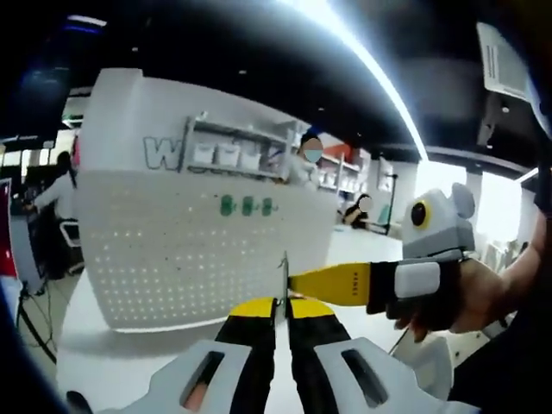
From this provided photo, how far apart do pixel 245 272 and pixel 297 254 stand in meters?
0.179

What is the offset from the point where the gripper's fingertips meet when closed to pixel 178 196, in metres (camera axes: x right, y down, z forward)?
(-0.183, -0.078, 0.182)

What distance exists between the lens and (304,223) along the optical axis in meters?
0.531

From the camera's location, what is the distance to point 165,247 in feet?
1.002

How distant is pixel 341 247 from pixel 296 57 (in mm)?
2335

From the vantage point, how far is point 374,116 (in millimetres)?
2937

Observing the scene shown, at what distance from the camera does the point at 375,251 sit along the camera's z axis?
1215mm

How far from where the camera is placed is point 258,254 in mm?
450

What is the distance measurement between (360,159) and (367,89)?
2607 mm

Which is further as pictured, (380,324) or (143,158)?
(143,158)

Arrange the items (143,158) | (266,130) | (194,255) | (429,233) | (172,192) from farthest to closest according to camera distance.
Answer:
(266,130)
(143,158)
(194,255)
(172,192)
(429,233)

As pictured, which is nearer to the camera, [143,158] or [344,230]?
[344,230]

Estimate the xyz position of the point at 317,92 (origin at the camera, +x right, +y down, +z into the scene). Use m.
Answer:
(0.651, -1.962, 2.544)

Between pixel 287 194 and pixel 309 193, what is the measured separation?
8.3 centimetres

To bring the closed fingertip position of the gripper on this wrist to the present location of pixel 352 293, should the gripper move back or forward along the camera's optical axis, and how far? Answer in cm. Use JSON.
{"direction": "back", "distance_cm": 3.2}

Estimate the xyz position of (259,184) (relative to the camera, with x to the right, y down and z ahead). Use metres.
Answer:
(-0.044, -0.060, 0.409)

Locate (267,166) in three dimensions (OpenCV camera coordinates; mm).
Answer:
(-190, -795, 3182)

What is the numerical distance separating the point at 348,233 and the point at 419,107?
8.852 feet

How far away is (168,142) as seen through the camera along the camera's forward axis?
7.269 ft

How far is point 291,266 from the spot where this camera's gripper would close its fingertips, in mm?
430

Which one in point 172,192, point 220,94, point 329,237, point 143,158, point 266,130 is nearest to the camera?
point 172,192

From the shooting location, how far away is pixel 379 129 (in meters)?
3.446

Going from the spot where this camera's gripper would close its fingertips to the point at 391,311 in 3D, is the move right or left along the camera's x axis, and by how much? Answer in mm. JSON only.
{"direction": "right", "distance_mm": 77}

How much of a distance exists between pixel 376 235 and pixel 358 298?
1.983m

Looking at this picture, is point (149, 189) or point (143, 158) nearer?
point (149, 189)

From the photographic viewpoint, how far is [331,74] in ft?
6.691

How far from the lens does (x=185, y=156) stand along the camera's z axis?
1884 mm
